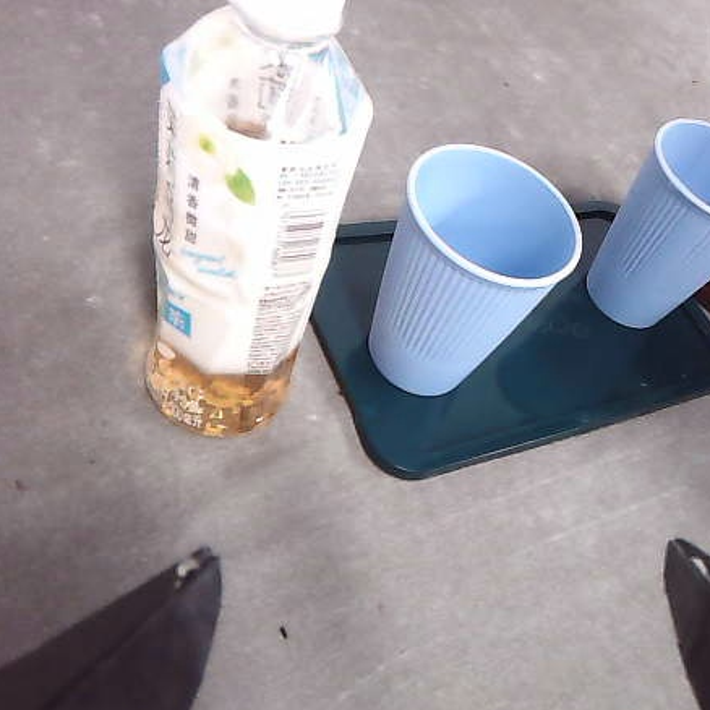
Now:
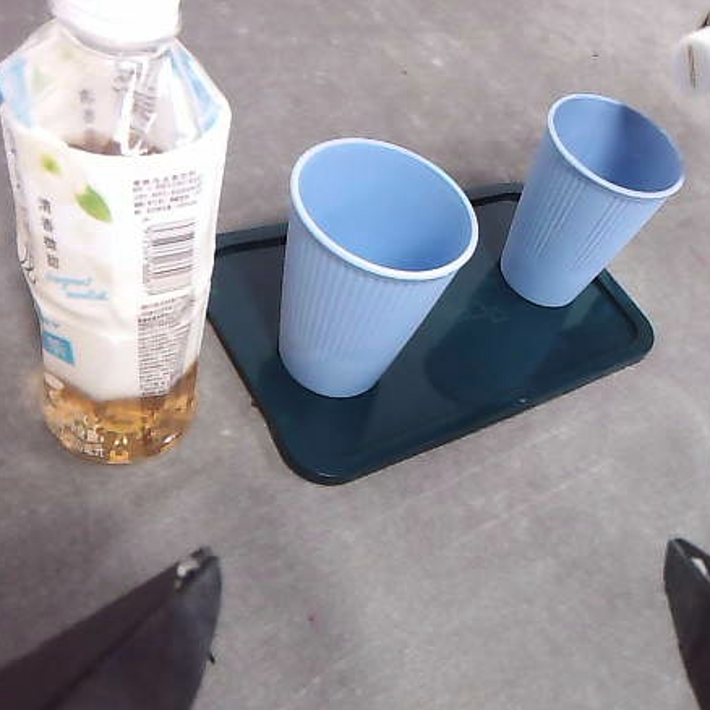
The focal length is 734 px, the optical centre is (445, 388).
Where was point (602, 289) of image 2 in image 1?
[686, 315]
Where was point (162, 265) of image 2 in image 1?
[291, 250]
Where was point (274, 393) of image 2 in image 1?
[361, 384]
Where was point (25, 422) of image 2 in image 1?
[129, 387]
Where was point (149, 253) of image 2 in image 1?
[282, 238]
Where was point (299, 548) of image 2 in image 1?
[373, 537]
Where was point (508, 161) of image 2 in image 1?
[600, 179]
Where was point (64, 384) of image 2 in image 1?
[175, 355]
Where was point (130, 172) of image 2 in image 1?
[280, 159]
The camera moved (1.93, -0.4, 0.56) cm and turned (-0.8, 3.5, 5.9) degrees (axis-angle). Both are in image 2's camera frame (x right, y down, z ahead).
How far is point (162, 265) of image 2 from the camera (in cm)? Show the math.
Same point in image 1: (291, 250)
Lens distortion: small
Without the rotation = (291, 250) rotated by (0.8, -3.5, -5.9) degrees = (229, 256)
Shift in x = 229 - 162 = 67 px
Pixels from centre = 229 - 445 = -216 px
Depth = (focal length * move right - pixels from centre * move ahead) / shift = (734 * 1.93 - (-216) * 0.56) / 67 = (1416.62 - (-120.96)) / 67 = 1537.58 / 67 = 22.9 cm
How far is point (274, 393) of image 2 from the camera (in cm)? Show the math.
Same point in image 1: (361, 384)
Lens distortion: small
Without the rotation = (361, 384) rotated by (0.8, -3.5, -5.9) degrees = (315, 385)
Shift in x = 315 - 274 = 41 px
Pixels from centre = 315 - 445 = -130 px
Depth = (focal length * move right - pixels from centre * move ahead) / shift = (734 * 1.93 - (-130) * 0.56) / 41 = (1416.62 - (-72.8)) / 41 = 1489.42 / 41 = 36.3 cm
